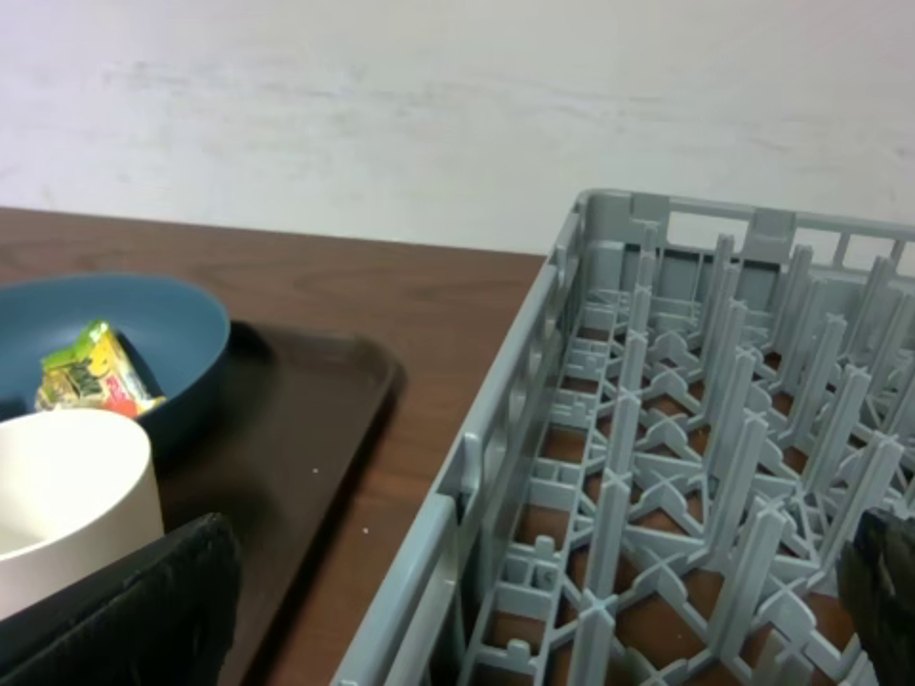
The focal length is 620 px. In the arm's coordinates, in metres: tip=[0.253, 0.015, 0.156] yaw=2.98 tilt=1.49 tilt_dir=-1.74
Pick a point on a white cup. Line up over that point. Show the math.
White cup: at (33, 515)
Going straight down, the gripper lands: below the picture
Gap right in the picture ≈ -0.190 m
Gap up in the picture ≈ 0.108 m
Picture right, in the arm's axes = (cos(yaw), sin(yaw)) = (cos(2.98), sin(2.98)) = (-0.987, 0.161)
Picture up, in the arm's axes = (-sin(yaw), cos(yaw)) = (-0.161, -0.987)
Move = gap right * picture right + gap up * picture up = -0.190 * (-0.987, 0.161) + 0.108 * (-0.161, -0.987) = (0.170, -0.137) m
New position = tip + move = (0.253, 0.015) + (0.170, -0.137) = (0.423, -0.122) m
Distance to move = sqrt(0.170^2 + (-0.137)^2) = 0.218 m
Lined up to begin with (within 0.02 m)? 0.218 >= 0.02, so no
